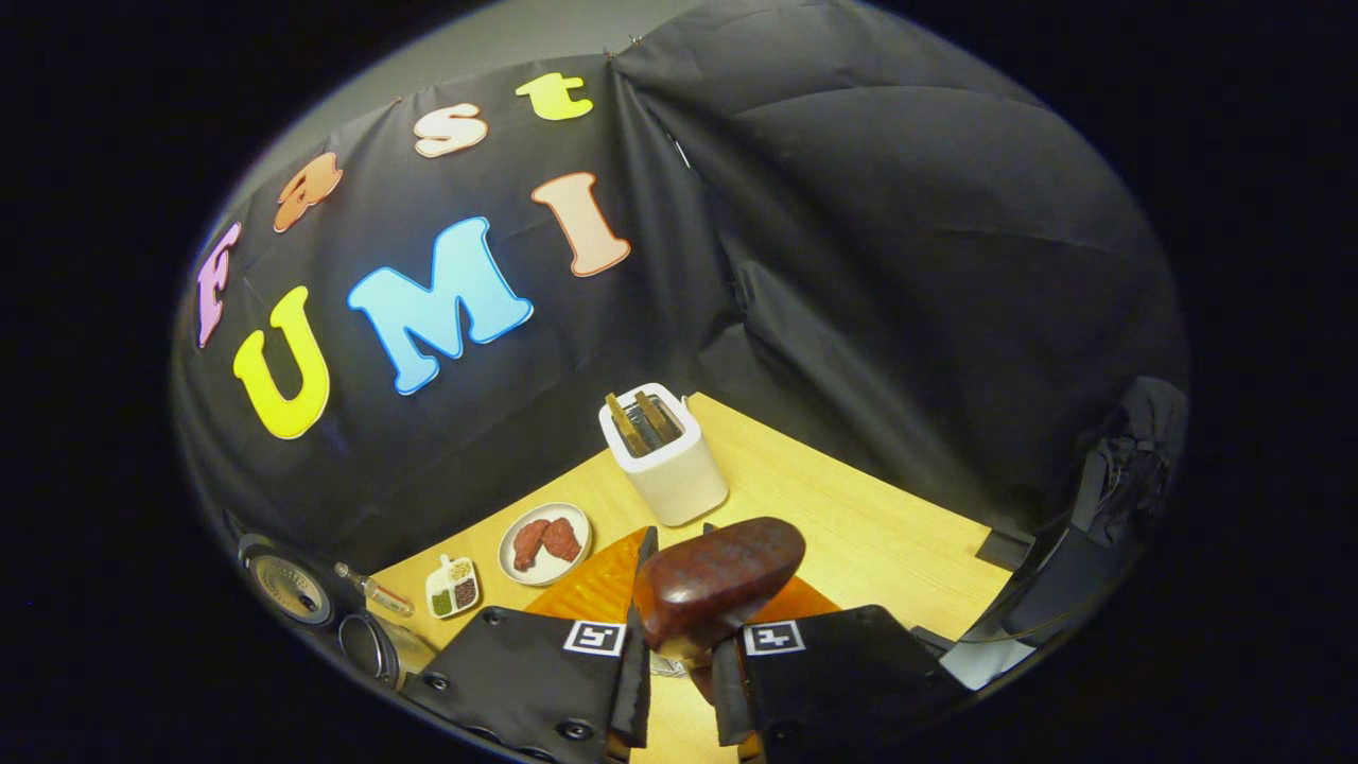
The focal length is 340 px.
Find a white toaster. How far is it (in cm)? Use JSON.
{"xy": [668, 456], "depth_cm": 43.1}
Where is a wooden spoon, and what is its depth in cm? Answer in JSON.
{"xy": [721, 578], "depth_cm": 6.0}
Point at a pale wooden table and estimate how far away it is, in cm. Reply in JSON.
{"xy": [870, 531], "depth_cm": 37.2}
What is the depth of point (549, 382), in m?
0.757
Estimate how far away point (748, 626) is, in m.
0.065
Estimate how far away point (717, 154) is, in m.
0.699
